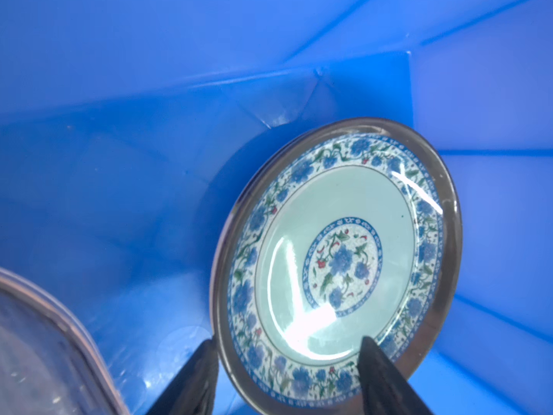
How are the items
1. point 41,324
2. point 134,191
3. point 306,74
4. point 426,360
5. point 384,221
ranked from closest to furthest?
point 41,324, point 134,191, point 306,74, point 384,221, point 426,360

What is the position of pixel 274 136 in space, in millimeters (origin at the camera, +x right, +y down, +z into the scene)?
(0, -32, 126)

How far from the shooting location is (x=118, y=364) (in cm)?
11.4

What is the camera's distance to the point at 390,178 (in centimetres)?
14.2

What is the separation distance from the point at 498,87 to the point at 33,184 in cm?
19.8

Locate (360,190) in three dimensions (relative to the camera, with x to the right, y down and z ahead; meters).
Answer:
(0.046, -0.009, 0.138)

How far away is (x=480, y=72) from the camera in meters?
0.123

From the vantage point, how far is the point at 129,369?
116 millimetres

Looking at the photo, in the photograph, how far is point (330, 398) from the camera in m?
0.142

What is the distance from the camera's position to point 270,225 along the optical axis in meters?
0.120

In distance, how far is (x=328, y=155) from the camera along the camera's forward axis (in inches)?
4.81

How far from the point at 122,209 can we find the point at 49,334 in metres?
0.043

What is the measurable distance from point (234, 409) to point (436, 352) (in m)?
0.165

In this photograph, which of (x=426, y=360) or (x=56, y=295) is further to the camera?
(x=426, y=360)

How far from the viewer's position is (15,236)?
0.094 meters

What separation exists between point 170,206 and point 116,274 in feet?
0.107

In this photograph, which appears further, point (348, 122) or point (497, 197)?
point (497, 197)

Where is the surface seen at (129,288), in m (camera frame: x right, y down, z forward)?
(-0.061, 0.031, 0.111)

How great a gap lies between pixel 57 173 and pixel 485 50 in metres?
0.189

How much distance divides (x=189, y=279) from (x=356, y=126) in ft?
0.329

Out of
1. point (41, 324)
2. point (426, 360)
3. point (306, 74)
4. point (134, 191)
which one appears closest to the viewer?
point (41, 324)

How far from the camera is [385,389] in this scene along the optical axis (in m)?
0.069

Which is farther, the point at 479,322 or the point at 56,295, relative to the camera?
the point at 479,322
